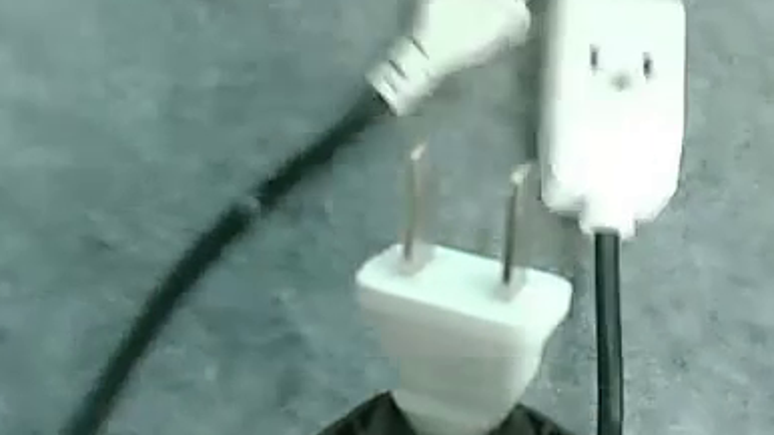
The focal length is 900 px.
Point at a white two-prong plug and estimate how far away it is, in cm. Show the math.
Location: (464, 321)
Opposite edges: (364, 314), (534, 376)
Span in the image = sqrt((534 - 364)^2 + (376 - 314)^2) = 181 px
Physical span: about 2.1 cm
Depth = focal length * physical span / span in the image = 900 * 2.1 / 181 = 10.4 cm
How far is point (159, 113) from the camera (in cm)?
20.0
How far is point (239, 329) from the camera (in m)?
0.191
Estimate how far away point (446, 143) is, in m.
0.207
